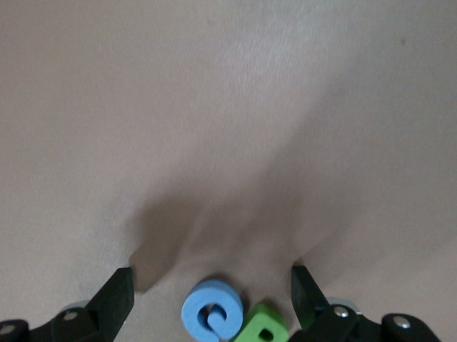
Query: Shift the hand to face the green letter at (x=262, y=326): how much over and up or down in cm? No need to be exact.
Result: 3 cm to the right, 2 cm down
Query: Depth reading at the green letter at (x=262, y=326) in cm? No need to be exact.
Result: 14 cm
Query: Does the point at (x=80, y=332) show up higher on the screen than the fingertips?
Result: no
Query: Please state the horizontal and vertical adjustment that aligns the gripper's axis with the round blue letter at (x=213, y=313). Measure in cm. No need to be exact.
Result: 0 cm to the right, 1 cm down
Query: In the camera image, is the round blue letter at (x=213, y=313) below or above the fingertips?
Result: below
